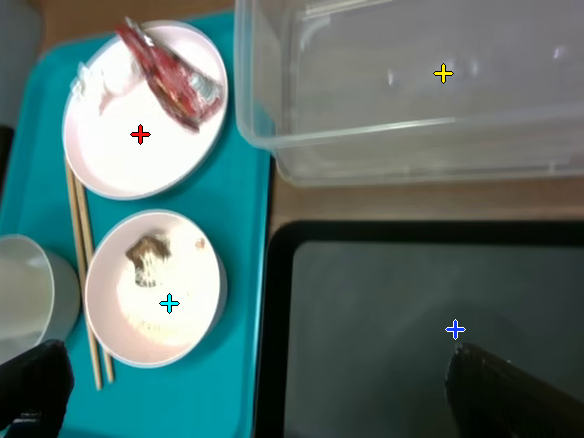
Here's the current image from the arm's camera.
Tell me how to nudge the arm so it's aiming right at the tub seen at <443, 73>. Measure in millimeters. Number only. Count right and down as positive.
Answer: 148, -45
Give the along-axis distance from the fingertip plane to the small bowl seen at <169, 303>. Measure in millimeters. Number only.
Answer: 202
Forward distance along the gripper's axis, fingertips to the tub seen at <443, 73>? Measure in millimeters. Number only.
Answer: 265
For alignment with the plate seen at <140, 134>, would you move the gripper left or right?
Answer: left
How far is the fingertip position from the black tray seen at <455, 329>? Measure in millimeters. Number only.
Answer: 230
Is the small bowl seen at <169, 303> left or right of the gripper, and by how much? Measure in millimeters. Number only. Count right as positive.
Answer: -75
